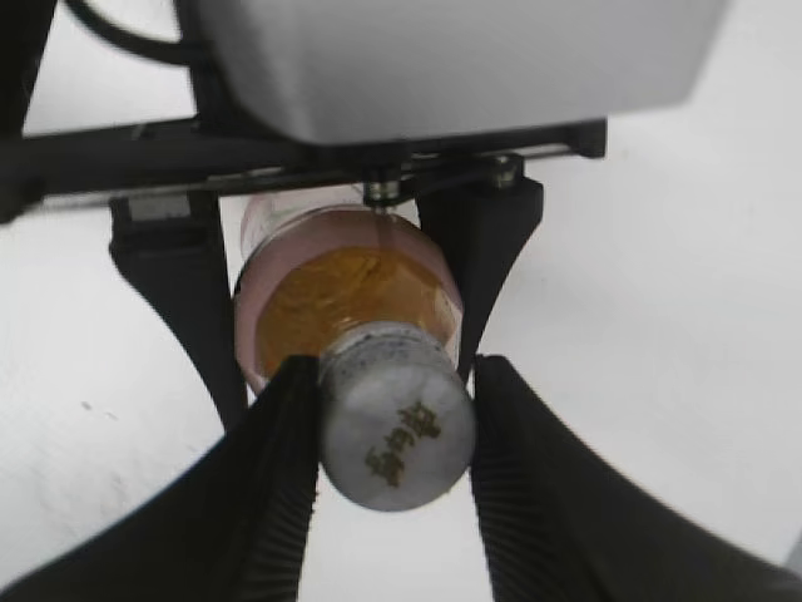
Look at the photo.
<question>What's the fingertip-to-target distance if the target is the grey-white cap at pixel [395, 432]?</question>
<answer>The grey-white cap at pixel [395, 432] is 0.020 m away.</answer>
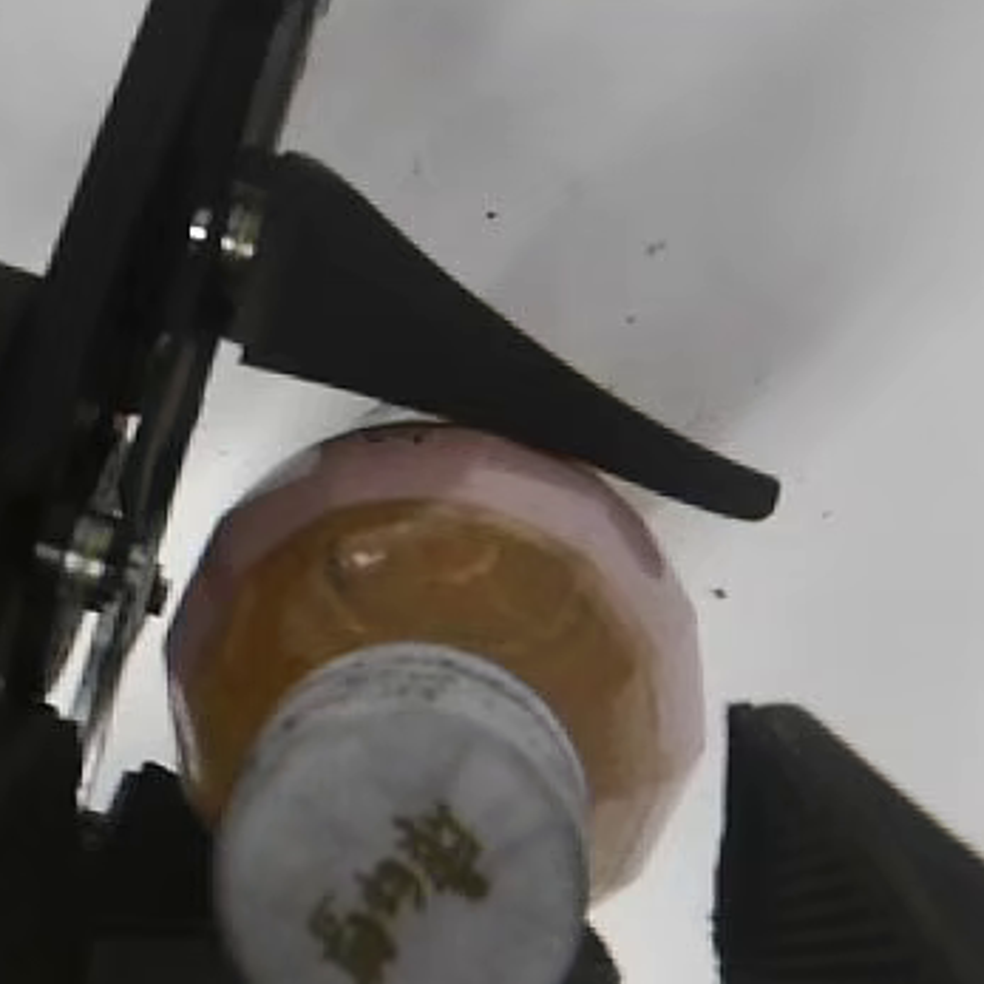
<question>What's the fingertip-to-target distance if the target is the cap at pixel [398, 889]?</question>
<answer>The cap at pixel [398, 889] is 0.019 m away.</answer>
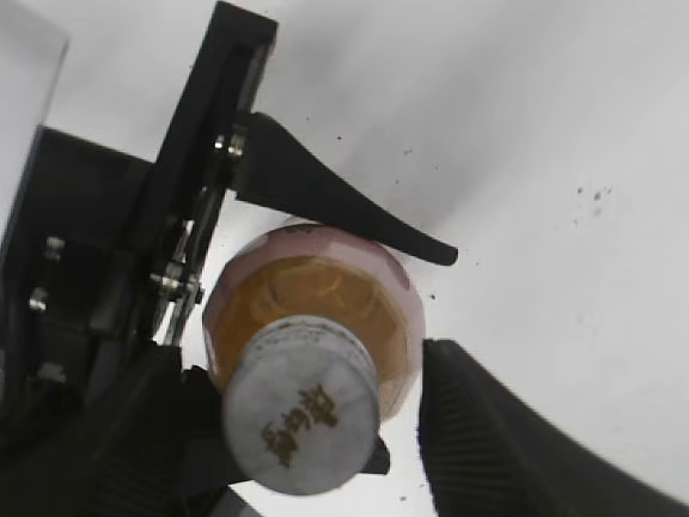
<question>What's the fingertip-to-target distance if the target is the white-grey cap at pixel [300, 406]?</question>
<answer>The white-grey cap at pixel [300, 406] is 0.015 m away.</answer>
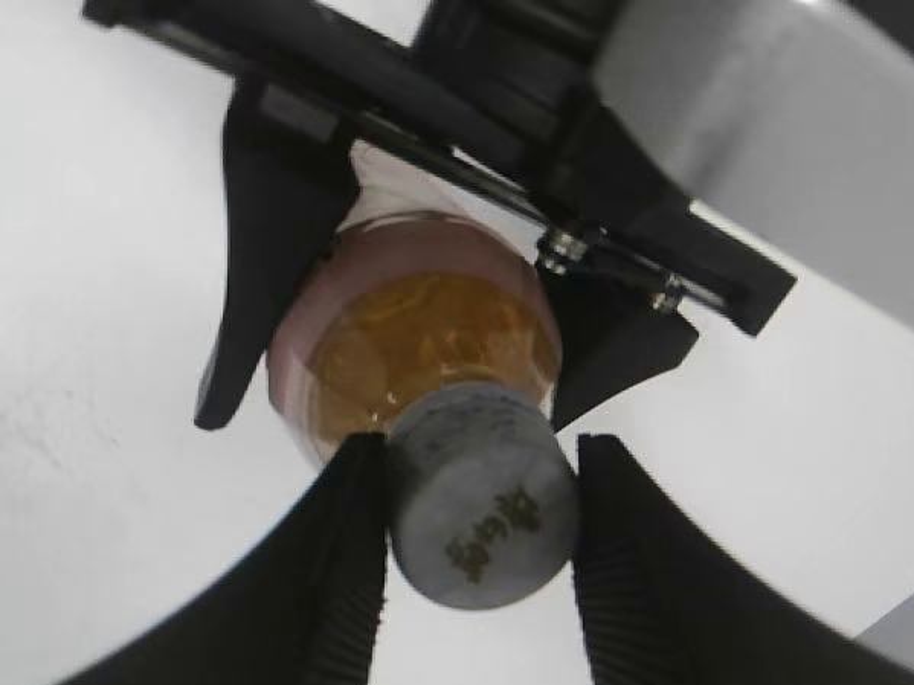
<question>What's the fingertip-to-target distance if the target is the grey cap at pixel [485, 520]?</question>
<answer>The grey cap at pixel [485, 520] is 0.018 m away.</answer>
